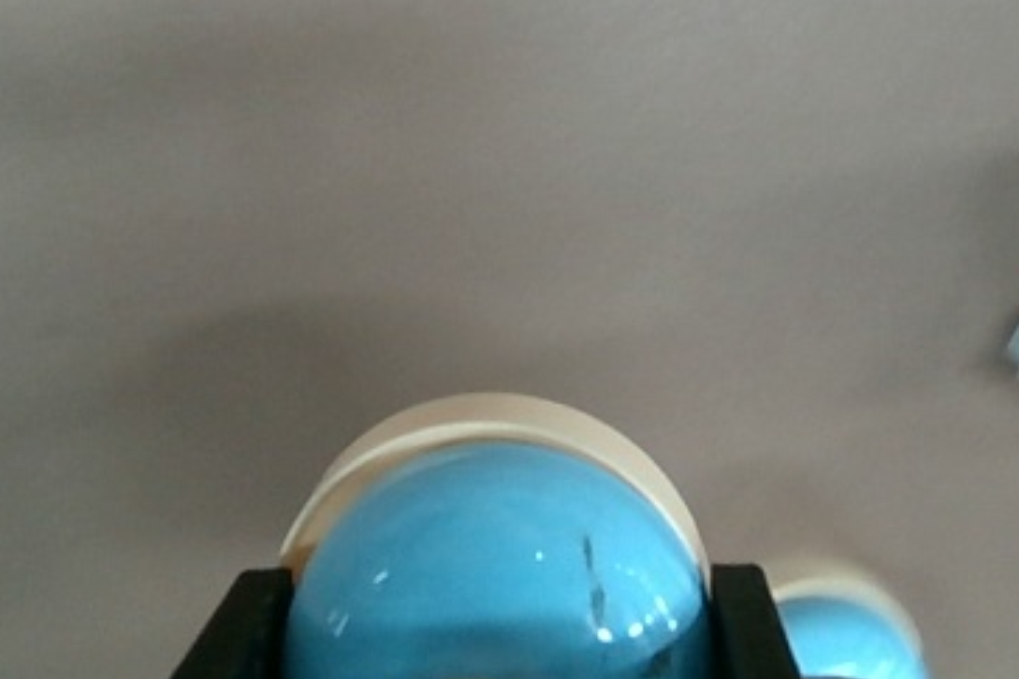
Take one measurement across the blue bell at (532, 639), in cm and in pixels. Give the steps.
Actual size ≈ 5.4 cm
Edge pixels: (283, 644), (710, 636)
Apparent size = sqrt((710 - 283)^2 + (644 - 636)^2) = 427 px
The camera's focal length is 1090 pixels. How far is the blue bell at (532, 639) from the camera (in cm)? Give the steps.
Distance from the camera = focal length * actual size / apparent size = 1090 * 5.4 / 427 = 13.8 cm
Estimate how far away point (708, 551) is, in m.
0.300
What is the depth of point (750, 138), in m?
0.273
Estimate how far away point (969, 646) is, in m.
0.311
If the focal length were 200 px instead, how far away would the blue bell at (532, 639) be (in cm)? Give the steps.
Distance from the camera = focal length * actual size / apparent size = 200 * 5.4 / 427 = 2.5 cm
